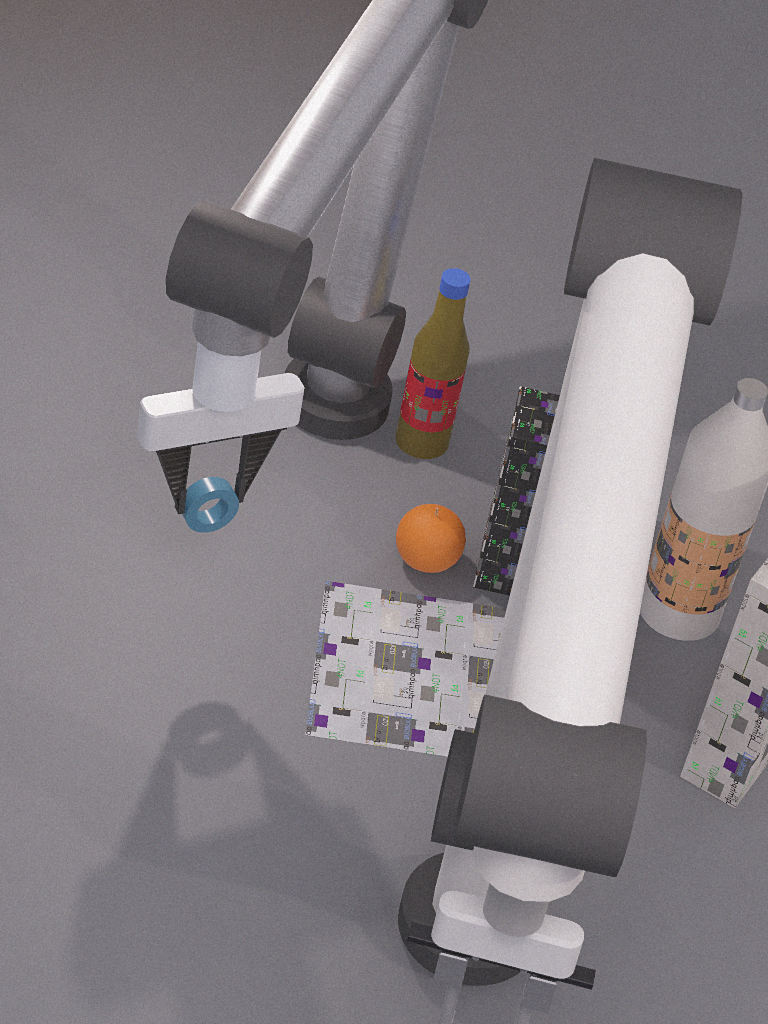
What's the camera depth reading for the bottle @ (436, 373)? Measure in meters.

2.56 m

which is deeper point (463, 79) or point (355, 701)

Point (463, 79)

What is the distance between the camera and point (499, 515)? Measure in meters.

2.44 m

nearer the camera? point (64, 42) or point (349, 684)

Point (349, 684)

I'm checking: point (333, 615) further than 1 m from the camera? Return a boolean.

True

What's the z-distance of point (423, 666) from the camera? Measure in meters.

2.43 m

